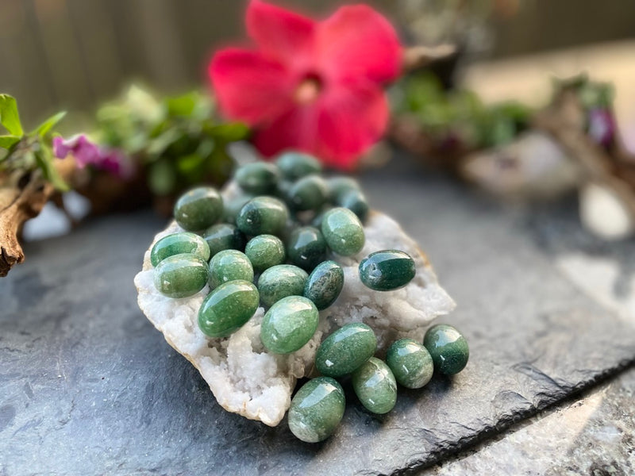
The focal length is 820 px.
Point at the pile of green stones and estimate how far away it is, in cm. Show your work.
Pixel: (298, 283)
Opposite edges: (195, 188), (421, 385)
Apparent size = √((421 − 195)² + (385 − 188)²) = 300 px
Real size ≈ 11.1 cm
Depth = focal length × real size ÷ apparent size = 820 × 11.1 ÷ 300 = 30.3 cm
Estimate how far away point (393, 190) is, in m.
0.48
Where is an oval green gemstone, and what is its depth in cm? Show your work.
Pixel: (317, 409)
Opposite edges: (301, 439), (332, 379)
Apparent size = √((332 − 301)² + (439 − 379)²) = 68 px
Real size ≈ 2.4 cm
Depth = focal length × real size ÷ apparent size = 820 × 2.4 ÷ 68 = 28.9 cm
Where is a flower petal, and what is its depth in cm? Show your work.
Pixel: (359, 45)
Opposite edges: (318, 27), (401, 63)
Apparent size = √((401 − 318)² + (63 − 27)²) = 90 px
Real size ≈ 4.6 cm
Depth = focal length × real size ÷ apparent size = 820 × 4.6 ÷ 90 = 41.9 cm
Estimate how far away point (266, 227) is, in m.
0.32
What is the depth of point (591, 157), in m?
0.43
